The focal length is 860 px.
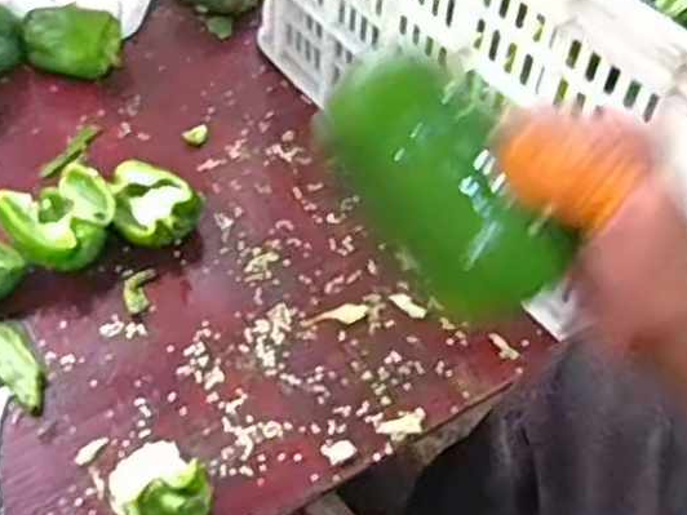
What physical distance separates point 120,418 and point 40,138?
31.7 cm

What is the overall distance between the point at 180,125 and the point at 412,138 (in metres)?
0.539

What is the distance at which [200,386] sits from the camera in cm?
63.5

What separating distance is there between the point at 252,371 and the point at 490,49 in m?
0.293

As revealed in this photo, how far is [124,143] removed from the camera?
0.796 metres

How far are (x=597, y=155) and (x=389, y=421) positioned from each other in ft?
1.208

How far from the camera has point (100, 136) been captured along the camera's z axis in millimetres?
798

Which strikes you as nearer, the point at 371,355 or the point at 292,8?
the point at 371,355

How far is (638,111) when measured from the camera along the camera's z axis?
0.534 metres

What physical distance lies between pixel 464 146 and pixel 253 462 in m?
0.356

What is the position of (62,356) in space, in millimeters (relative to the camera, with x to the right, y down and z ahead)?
(-209, 74, 638)

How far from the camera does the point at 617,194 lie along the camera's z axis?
29.7cm

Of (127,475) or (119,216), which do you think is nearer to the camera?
(127,475)

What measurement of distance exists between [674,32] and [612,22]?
0.141ft

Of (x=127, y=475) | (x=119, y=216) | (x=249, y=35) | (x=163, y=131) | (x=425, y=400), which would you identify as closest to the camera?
(x=127, y=475)

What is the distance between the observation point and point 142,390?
2.059 feet

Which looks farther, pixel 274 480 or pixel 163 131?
pixel 163 131

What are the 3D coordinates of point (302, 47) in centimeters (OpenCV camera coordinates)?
(-4.0, -20.5, 83.6)

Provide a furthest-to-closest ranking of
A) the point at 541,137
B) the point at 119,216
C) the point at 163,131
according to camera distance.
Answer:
the point at 163,131 > the point at 119,216 > the point at 541,137

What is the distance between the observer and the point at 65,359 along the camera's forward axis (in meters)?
0.637

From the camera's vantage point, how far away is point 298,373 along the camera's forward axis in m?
0.650

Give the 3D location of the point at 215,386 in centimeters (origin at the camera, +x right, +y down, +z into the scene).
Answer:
(-9.5, 9.5, 63.7)

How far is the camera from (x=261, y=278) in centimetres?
70.4
